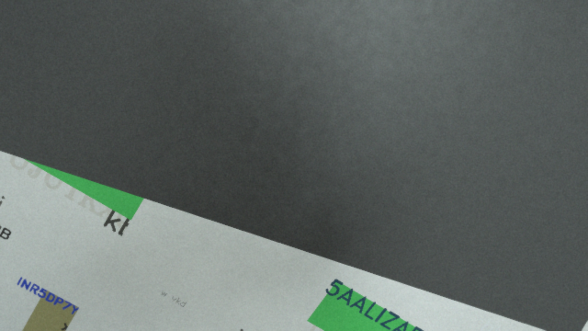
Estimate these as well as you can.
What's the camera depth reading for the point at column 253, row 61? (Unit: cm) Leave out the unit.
20.2
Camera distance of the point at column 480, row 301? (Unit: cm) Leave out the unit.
23.2
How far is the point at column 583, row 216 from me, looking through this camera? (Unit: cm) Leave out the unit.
22.0
